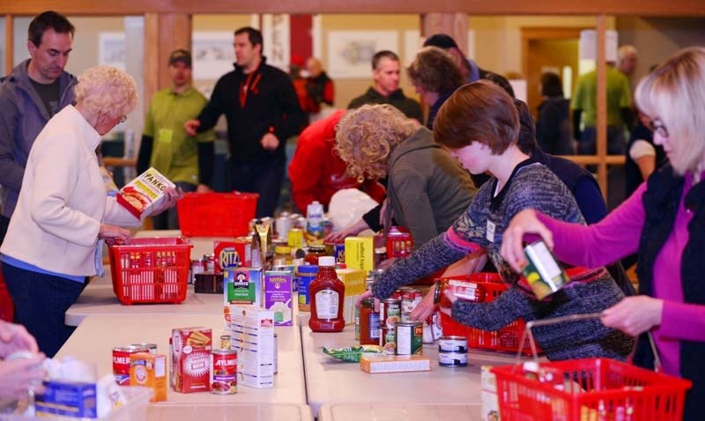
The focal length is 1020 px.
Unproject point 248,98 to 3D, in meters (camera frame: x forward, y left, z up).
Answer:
(7.61, 0.77, 0.84)

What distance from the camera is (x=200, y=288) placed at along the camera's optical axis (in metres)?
4.19

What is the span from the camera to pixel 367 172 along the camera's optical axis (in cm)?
445

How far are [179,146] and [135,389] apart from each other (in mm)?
5550

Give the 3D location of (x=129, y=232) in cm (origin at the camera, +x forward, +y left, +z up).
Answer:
(393, 86, -9)

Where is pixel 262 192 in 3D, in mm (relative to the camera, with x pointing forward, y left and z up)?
(7555, 668, 134)

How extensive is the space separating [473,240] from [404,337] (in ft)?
1.27

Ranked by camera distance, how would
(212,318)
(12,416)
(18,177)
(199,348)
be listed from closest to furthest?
(12,416)
(199,348)
(212,318)
(18,177)

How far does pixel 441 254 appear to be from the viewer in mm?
3256

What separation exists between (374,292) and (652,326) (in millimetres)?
1331

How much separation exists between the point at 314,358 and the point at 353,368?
6.2 inches

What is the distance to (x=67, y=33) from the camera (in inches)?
197

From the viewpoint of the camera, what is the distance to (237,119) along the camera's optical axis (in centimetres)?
763

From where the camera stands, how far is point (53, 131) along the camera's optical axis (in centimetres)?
367

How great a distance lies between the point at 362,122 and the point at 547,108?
503 cm

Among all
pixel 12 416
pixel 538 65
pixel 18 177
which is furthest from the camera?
pixel 538 65

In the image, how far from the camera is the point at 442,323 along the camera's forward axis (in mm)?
3277

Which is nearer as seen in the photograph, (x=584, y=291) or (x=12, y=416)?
(x=12, y=416)

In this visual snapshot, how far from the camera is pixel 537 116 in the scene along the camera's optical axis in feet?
32.7

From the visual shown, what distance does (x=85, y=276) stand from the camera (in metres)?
4.08

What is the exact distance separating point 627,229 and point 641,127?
196 inches

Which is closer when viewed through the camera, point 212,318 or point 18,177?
point 212,318

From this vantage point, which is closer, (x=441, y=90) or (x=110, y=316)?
(x=110, y=316)
